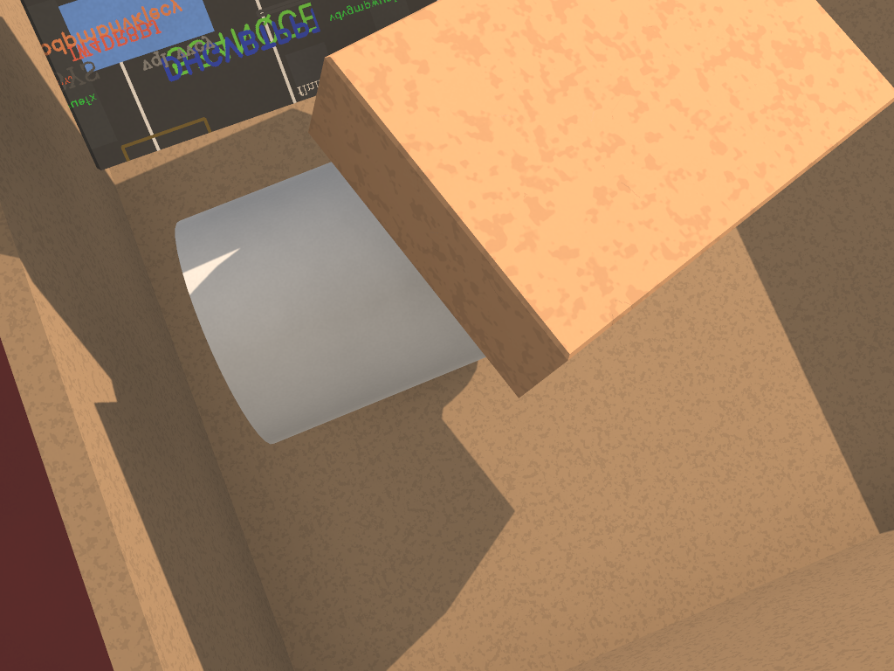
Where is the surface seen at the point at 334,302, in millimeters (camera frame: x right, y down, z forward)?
(-29, -9, 227)

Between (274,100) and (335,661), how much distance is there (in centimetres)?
20.2

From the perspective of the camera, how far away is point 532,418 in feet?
1.063

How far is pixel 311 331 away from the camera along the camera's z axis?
0.745ft

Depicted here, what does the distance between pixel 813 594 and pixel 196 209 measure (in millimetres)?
259

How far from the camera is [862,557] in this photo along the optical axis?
0.981ft

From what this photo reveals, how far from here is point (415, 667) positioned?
12.24 inches

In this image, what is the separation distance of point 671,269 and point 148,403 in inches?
6.51

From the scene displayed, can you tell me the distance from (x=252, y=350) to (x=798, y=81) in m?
0.156

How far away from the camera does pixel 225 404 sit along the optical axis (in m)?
0.324

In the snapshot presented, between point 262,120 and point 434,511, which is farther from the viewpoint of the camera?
point 262,120

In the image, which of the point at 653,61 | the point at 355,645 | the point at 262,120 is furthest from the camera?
the point at 262,120

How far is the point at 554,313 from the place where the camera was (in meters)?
0.179

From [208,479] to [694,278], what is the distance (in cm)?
19.4

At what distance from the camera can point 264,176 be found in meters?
0.336

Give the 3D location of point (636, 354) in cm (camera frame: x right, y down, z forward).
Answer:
(7.2, 0.7, 32.8)

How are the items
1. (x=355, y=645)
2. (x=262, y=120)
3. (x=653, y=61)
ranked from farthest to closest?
(x=262, y=120)
(x=355, y=645)
(x=653, y=61)

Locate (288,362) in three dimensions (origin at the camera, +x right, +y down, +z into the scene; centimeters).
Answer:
(-4.2, 0.7, 22.9)

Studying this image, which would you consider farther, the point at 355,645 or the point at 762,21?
the point at 355,645

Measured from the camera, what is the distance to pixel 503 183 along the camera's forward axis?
7.31 inches

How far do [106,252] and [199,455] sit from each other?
0.247ft

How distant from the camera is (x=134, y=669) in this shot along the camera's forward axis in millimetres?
198

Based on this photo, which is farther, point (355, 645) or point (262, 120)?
point (262, 120)
